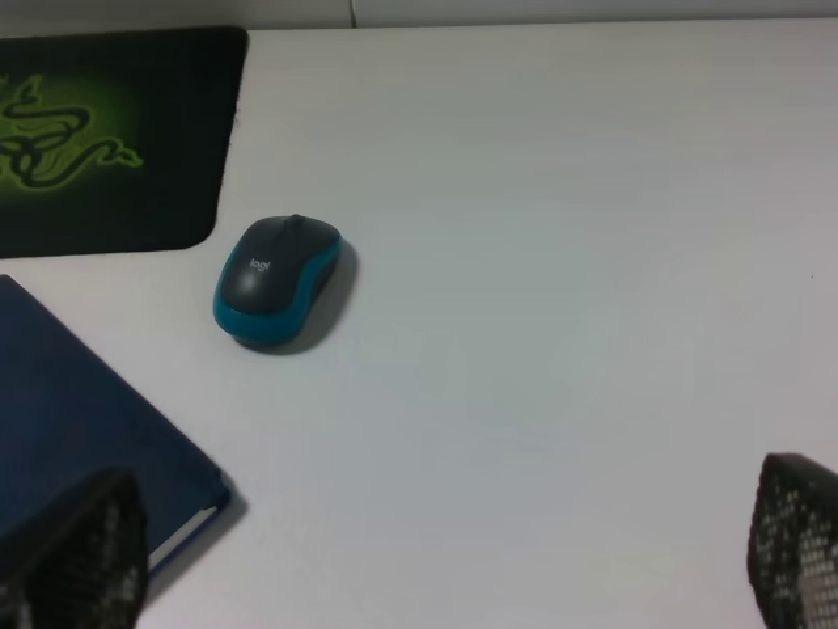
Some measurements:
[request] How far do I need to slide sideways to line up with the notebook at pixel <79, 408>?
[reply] The lateral shift required before the jaws line up with the notebook at pixel <79, 408> is 18.2 centimeters to the left.
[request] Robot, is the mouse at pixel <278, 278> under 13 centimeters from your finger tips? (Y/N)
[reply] N
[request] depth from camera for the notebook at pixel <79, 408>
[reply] The notebook at pixel <79, 408> has a depth from the camera of 42.0 centimeters.
